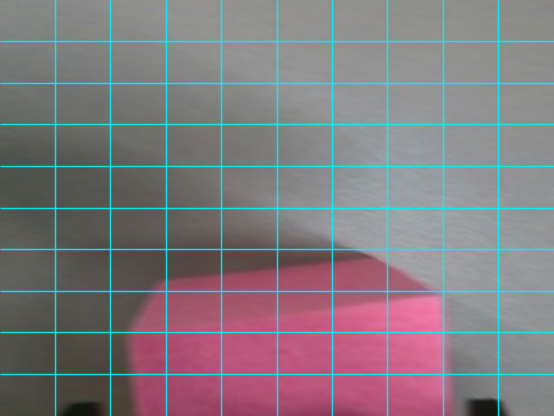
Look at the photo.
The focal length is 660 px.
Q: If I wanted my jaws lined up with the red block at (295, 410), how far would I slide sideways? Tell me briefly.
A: Roughly 0.4 centimetres right.
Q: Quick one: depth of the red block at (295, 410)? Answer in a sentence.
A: It's roughly 12.1 centimetres from the lens.
